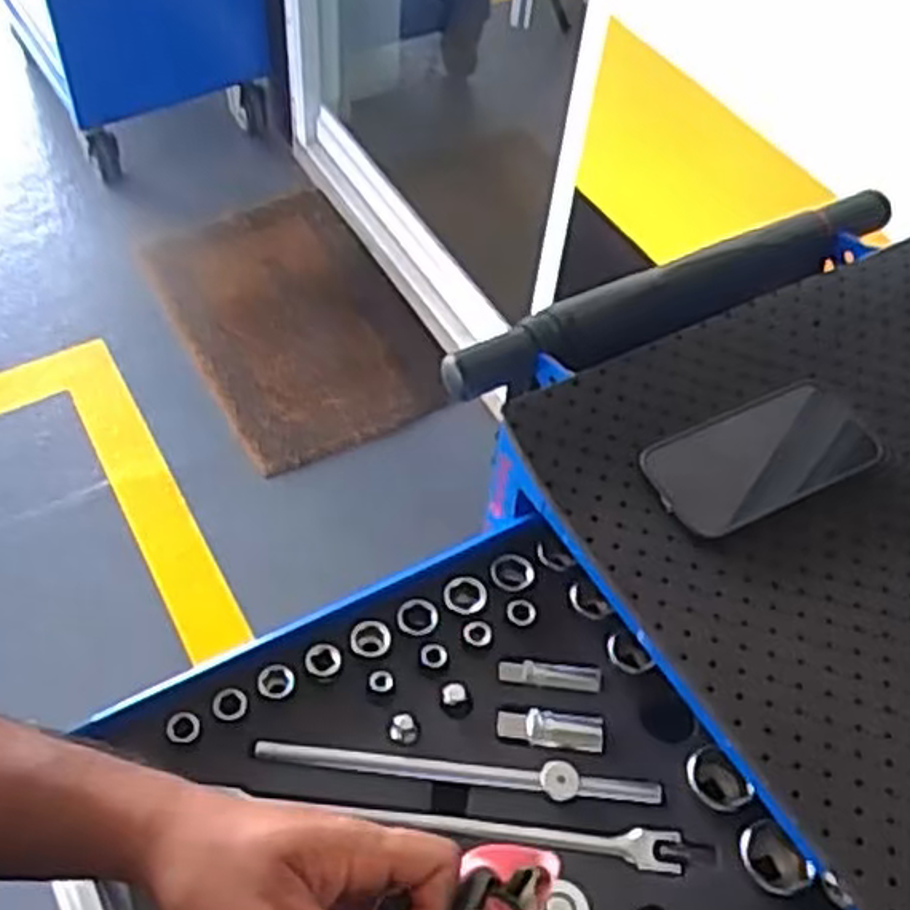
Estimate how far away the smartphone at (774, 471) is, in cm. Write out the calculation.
Edge pixels: (661, 504), (857, 413)
Actual size across the view ≈ 13.8 cm
Size in pixels = √((857 - 661)² + (504 - 413)²) = 216 px
Focal length ≈ 1020 px
Depth = focal length × actual size / size in pixels = 1020 × 13.8 / 216 = 65.2 cm
